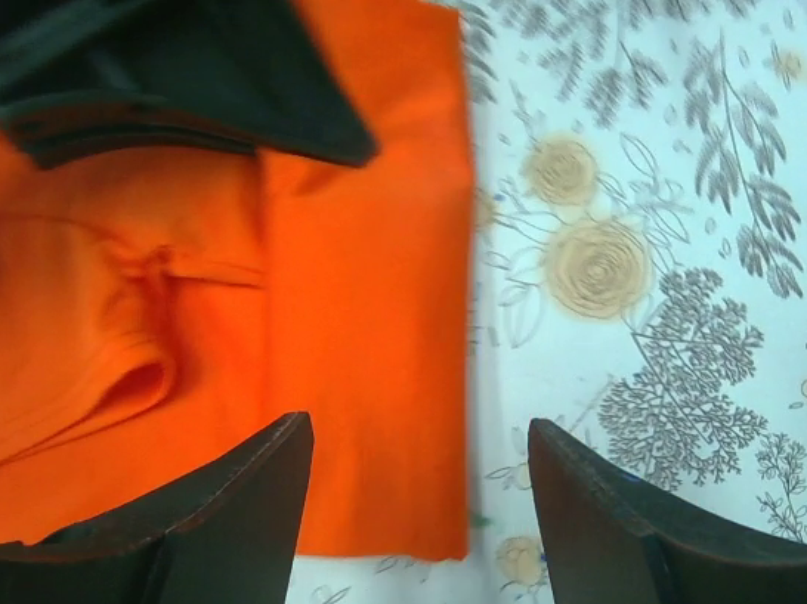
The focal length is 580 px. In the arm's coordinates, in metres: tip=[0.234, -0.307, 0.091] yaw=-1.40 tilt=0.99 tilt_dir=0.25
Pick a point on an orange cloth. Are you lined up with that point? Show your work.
Orange cloth: pixel (166, 299)
Going straight down, the gripper lands at: (441, 427)
Offset right in the picture ≈ -0.110 m
Offset up in the picture ≈ 0.051 m
Picture right, in the arm's axes = (cos(yaw), sin(yaw)) = (cos(-1.40), sin(-1.40)) = (0.170, -0.985)
Picture up, in the arm's axes = (-sin(yaw), cos(yaw)) = (0.985, 0.170)
Move = offset right * picture right + offset up * picture up = -0.110 * (0.170, -0.985) + 0.051 * (0.985, 0.170) = (0.032, 0.117) m
Target = tip + move = (0.234, -0.307) + (0.032, 0.117) = (0.266, -0.190) m
Length of the move = sqrt(0.032^2 + 0.117^2) = 0.121 m
Lined up (within 0.02 m)? 0.121 >= 0.02, so no
